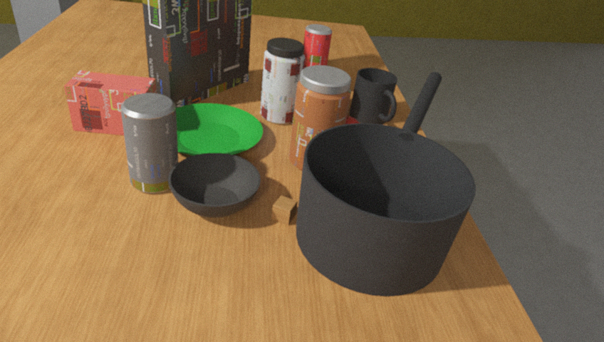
Operator: Quick one: depth of the mug located at (374, 96)?
Robot: ~80.4 cm
Operator: Guess how far the block located at (284, 210) is from the lens.
Robot: ~56.8 cm
Operator: Identify whichever of the spot at pixel (528, 148) and the can located at (150, 140) lies farther from the camera.
Robot: The spot at pixel (528, 148)
